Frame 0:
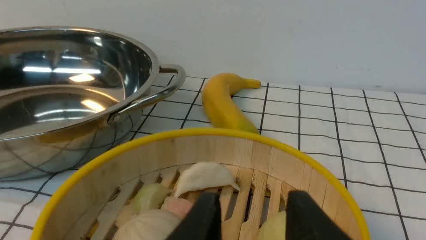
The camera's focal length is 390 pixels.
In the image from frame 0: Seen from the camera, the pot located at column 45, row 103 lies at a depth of 51.5 cm.
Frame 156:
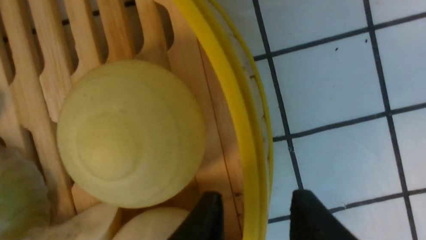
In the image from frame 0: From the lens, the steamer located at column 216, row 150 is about 37.7 cm away.
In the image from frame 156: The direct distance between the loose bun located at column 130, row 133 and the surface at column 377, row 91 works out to 11.2 cm.
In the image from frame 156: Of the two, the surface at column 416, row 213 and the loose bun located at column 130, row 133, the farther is the surface at column 416, row 213.
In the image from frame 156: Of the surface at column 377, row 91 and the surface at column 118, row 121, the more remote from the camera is the surface at column 377, row 91.
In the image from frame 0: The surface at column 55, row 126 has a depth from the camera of 34.5 cm.
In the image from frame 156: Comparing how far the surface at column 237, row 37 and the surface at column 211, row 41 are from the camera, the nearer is the surface at column 211, row 41.
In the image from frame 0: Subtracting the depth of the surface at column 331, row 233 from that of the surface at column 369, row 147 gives 35.9 cm.
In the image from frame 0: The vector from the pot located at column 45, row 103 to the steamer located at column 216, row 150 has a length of 26.2 cm.
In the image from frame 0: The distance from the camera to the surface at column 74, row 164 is 39.5 cm.
